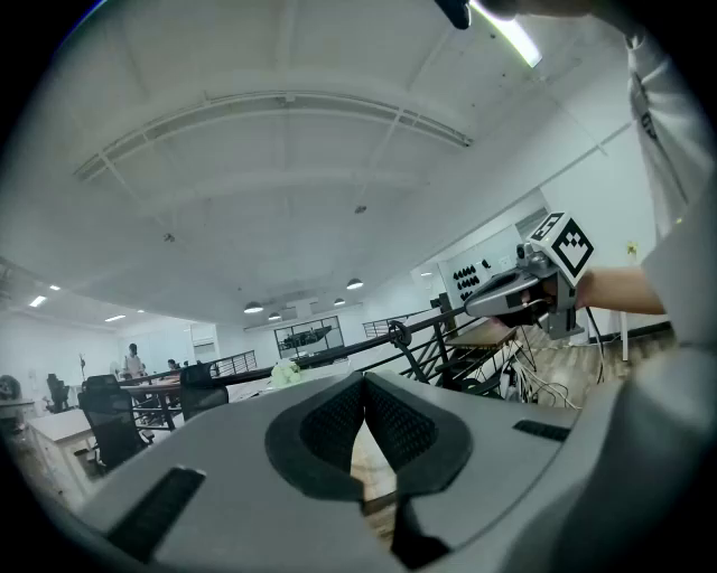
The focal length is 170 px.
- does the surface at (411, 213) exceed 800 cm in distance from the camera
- no
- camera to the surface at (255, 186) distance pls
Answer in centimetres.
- The camera is 228.8 cm from the surface at (255, 186).
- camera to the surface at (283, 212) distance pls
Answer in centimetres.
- 304.5 cm from the camera.
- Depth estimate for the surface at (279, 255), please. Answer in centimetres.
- Approximately 435.7 cm.
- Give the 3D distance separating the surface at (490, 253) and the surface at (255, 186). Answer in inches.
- Somewhere around 220.7 in.
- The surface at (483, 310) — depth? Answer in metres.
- Somewhere near 0.203 m.
